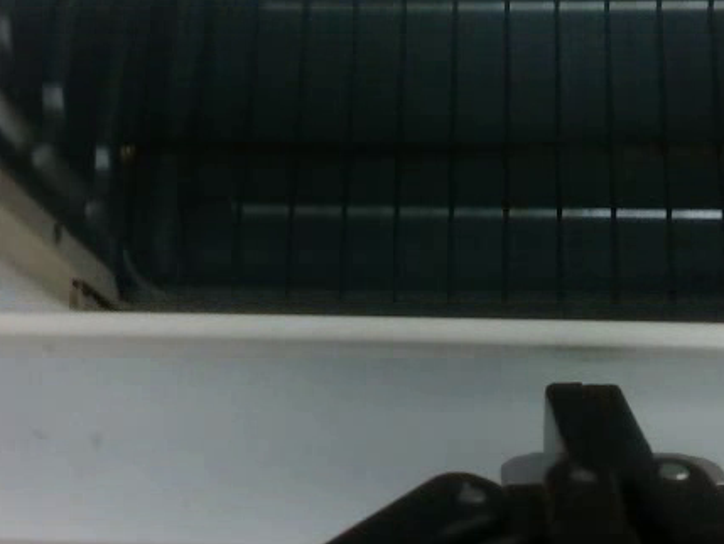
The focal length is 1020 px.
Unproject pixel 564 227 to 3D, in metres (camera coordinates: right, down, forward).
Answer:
(0.092, -0.020, 0.457)

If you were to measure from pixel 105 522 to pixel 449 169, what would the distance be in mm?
221

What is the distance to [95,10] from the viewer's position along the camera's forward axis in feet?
1.312

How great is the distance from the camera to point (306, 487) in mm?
461

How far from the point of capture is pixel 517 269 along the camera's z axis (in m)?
0.455

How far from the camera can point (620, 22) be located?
48.1 centimetres

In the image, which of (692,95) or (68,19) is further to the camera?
(692,95)

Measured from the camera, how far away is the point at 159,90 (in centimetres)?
46.3

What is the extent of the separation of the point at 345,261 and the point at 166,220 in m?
0.081

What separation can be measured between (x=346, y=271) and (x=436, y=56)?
115mm

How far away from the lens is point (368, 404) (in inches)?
18.47

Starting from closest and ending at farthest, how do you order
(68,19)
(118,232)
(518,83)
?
1. (68,19)
2. (118,232)
3. (518,83)

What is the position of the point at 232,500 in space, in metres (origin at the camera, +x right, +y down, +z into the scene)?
(-0.057, 0.102, 0.463)

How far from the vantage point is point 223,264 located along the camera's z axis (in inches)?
18.37

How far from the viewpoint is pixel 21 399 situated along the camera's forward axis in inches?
19.17

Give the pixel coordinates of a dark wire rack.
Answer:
(556,149)

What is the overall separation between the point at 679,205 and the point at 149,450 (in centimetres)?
26.4
